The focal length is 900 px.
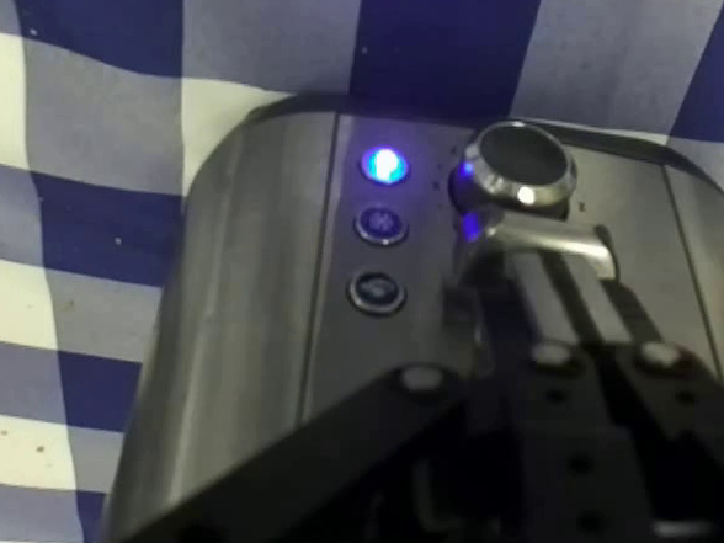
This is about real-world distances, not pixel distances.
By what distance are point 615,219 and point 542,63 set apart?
1.97 inches

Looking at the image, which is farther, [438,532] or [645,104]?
[645,104]

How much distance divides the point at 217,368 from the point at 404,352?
3.6cm

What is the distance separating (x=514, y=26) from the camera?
221 millimetres

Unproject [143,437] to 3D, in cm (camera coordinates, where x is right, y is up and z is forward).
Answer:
(-4.3, -3.2, 18.0)

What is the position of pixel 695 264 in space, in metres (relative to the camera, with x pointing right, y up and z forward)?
(0.073, 0.002, 0.196)

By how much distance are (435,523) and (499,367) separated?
25 millimetres

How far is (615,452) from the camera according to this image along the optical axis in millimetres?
101

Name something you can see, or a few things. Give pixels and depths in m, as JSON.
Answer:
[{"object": "lever", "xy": [546, 232], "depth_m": 0.179}, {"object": "knob", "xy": [520, 160], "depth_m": 0.191}]

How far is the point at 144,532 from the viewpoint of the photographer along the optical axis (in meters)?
0.094

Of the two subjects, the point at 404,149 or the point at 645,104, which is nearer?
the point at 404,149

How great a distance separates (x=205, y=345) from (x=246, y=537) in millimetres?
91

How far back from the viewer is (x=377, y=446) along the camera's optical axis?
0.351 ft

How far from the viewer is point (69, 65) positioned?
0.237 m

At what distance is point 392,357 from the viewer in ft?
0.560

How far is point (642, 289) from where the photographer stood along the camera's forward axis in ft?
0.618

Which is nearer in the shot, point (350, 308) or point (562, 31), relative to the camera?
point (350, 308)

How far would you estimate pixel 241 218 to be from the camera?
0.200 meters
